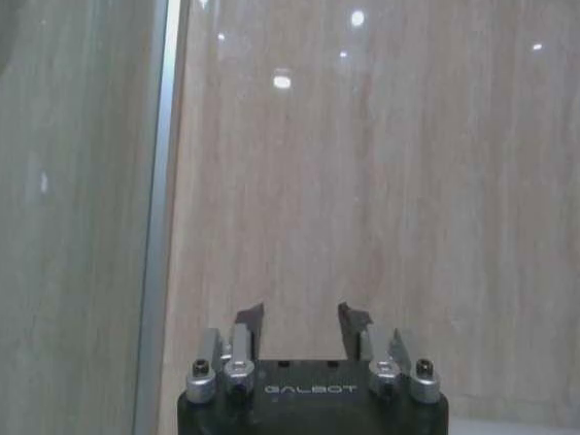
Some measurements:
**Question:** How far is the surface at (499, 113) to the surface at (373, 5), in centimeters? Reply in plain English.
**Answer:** I'd say 29.4cm.

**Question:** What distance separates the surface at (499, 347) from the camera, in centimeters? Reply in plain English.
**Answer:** The camera is 62.2cm from the surface at (499, 347).

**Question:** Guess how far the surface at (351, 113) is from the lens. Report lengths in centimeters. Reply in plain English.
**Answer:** Roughly 64.2cm.

